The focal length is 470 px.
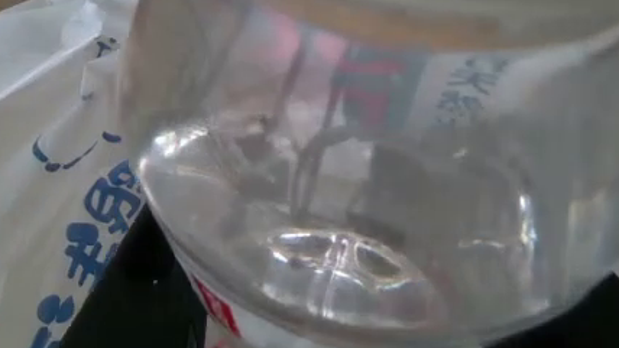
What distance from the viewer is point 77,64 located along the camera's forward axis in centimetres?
13.2

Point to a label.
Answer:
[436,81]

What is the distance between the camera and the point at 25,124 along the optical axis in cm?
13.1

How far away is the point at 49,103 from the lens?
13.2 cm

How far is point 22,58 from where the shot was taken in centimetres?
12.9

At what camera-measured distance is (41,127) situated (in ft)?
0.437

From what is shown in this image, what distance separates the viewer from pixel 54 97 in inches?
5.20

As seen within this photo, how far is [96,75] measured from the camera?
134 millimetres
